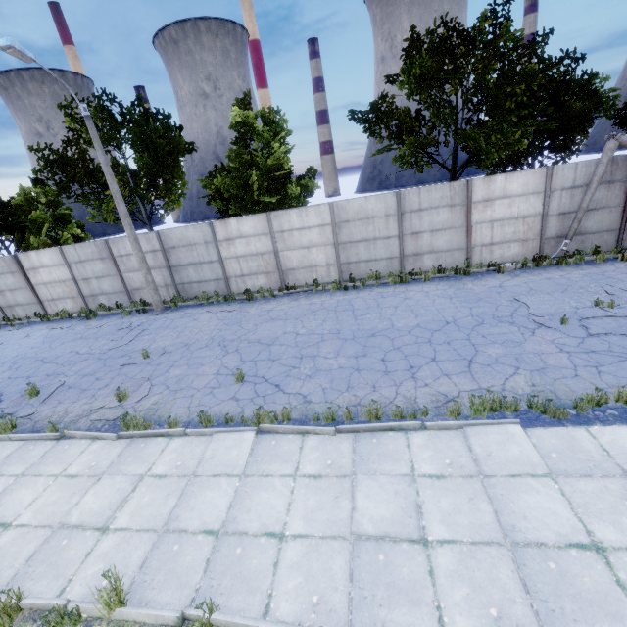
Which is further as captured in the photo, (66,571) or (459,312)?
(459,312)

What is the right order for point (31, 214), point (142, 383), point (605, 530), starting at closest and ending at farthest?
point (605, 530), point (142, 383), point (31, 214)

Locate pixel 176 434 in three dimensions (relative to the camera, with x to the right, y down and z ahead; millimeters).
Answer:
(-3026, 2679, 6941)

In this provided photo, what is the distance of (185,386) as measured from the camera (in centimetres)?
880

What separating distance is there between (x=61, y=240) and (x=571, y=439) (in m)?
28.3

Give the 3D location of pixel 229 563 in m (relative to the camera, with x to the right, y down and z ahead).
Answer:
(-1.16, 3.47, 4.34)

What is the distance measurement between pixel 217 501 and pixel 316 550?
1.93 metres

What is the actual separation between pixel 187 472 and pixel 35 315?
62.5 ft

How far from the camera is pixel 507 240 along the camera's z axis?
1356 cm

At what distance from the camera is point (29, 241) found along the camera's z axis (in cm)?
2136

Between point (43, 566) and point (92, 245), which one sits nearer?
point (43, 566)

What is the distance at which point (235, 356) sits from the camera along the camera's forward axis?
999 centimetres

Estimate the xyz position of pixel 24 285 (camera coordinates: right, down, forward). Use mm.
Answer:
(-16350, -1582, 17766)

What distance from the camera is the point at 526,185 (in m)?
12.7

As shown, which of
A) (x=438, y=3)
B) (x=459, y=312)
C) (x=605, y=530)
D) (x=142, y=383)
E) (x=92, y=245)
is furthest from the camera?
(x=438, y=3)

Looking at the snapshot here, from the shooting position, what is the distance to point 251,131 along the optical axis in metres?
14.6

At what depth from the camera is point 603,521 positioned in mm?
4074

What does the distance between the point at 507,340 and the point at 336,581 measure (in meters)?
7.04

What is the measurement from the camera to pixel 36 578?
4582 mm

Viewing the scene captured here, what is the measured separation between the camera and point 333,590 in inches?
152

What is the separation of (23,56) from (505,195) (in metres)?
18.0

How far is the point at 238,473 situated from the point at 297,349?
4508mm
